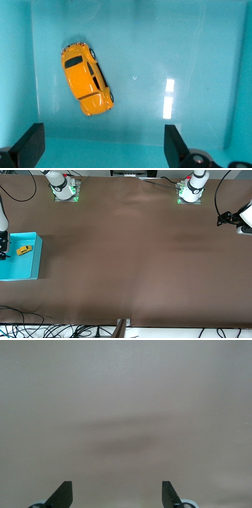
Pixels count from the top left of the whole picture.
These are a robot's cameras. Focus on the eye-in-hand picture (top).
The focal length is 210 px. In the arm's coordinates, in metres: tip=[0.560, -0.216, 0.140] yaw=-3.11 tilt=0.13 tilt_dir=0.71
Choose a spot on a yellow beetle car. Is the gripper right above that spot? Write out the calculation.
Yellow beetle car: at (88, 81)
Going straight down, the gripper lands at: (120, 77)
Gap right in the image ≈ -0.039 m
Gap up in the image ≈ 0.005 m
Image right, in the arm's axes = (cos(yaw), sin(yaw)) = (cos(-3.11), sin(-3.11)) = (-1.000, -0.032)
Image up, in the arm's axes = (-sin(yaw), cos(yaw)) = (0.032, -1.000)
Move = gap right × image right + gap up × image up = -0.039 × (-1.000, -0.032) + 0.005 × (0.032, -1.000) = (0.039, -0.004) m
Goal = tip + move = (0.560, -0.216) + (0.039, -0.004) = (0.599, -0.220) m
Distance to move = √(0.039² + (-0.004)²) = 0.039 m
Lined up (within 0.02 m)? 0.039 ≥ 0.02, so no
